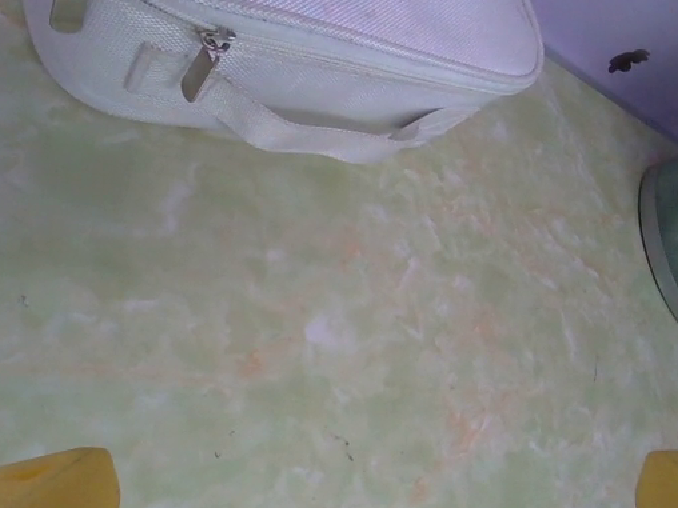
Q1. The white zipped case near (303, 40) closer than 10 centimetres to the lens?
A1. No.

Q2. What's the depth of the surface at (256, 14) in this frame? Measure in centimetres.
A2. Approximately 19.7 centimetres.

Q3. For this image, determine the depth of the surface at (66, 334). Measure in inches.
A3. Approximately 8.6 inches.

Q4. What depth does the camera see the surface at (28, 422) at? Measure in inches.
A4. Approximately 7.9 inches.

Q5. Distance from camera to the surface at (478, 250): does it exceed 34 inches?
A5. No.

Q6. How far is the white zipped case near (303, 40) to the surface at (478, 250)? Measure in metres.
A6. Approximately 0.214 metres.

